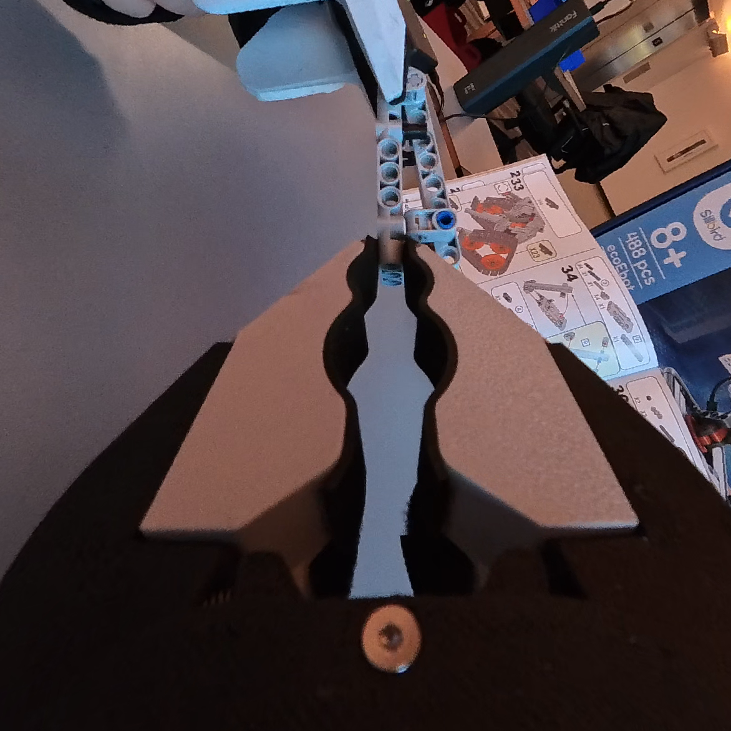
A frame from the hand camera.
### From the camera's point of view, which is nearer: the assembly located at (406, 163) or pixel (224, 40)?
The assembly located at (406, 163) is closer to the camera.

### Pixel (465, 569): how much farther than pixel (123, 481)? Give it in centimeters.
18.0 cm farther.

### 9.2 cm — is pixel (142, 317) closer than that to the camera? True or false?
False.

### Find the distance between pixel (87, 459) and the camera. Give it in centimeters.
I'd estimate 16.5 cm.

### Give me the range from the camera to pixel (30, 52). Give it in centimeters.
Depth: 18.7 cm.

